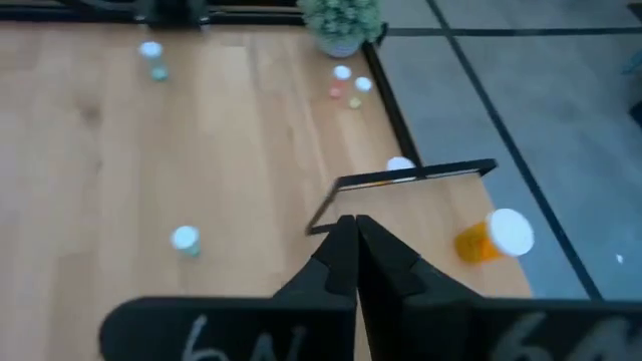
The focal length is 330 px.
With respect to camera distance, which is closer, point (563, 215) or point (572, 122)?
point (563, 215)

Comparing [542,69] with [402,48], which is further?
[542,69]

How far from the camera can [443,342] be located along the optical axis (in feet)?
0.146

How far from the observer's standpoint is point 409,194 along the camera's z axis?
0.377 m

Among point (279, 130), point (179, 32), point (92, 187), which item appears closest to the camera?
point (92, 187)

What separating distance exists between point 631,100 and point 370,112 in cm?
264.4

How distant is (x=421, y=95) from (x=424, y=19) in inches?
27.90

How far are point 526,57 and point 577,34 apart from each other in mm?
686

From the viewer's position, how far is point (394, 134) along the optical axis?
0.600m

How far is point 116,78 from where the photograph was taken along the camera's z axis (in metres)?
0.529

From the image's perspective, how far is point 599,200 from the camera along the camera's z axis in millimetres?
1751

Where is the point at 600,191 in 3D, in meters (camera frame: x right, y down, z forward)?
(1.556, 0.058, 1.783)

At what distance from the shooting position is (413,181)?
15.16 inches

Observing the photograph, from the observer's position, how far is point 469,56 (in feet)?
6.865

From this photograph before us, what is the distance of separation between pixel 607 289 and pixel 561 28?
6.573ft

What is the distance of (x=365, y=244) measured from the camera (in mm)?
84

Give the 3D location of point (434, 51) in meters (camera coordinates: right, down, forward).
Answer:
(0.722, -0.814, 2.041)

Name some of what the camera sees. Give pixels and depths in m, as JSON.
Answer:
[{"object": "green plant ball", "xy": [341, 20], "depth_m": 0.556}]
